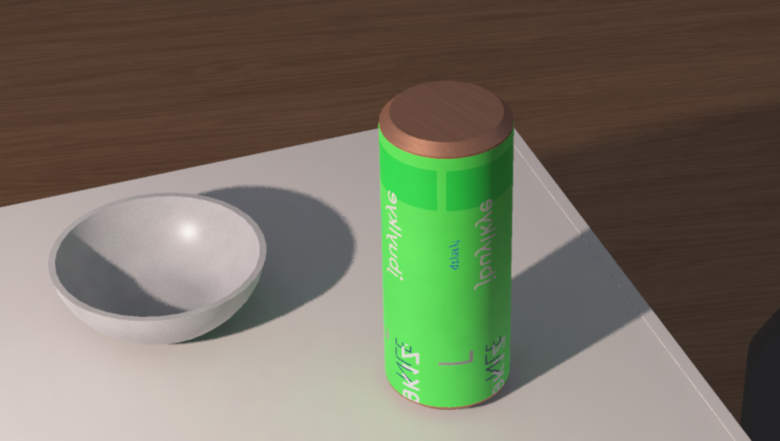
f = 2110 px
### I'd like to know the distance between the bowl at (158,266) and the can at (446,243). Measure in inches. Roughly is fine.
The distance of the bowl at (158,266) from the can at (446,243) is about 7 in.

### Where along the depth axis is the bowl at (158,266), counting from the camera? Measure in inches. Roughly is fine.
The z-distance from the camera to the bowl at (158,266) is 38 in.

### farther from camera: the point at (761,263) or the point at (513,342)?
As for the point at (761,263) and the point at (513,342), the farther away is the point at (761,263).

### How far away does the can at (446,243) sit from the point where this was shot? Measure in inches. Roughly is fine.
The distance from the camera to the can at (446,243) comes out to 33 in.

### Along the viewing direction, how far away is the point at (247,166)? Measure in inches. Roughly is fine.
In this image, the depth of the point at (247,166) is roughly 41 in.

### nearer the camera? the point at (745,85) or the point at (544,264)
In this photo, of the point at (745,85) and the point at (544,264), the one closer to the camera is the point at (544,264).

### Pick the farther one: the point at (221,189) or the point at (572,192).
Of the point at (221,189) and the point at (572,192), the more remote from the camera is the point at (572,192).

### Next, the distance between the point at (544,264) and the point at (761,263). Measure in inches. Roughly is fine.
The estimated distance from the point at (761,263) to the point at (544,264) is 23 in.

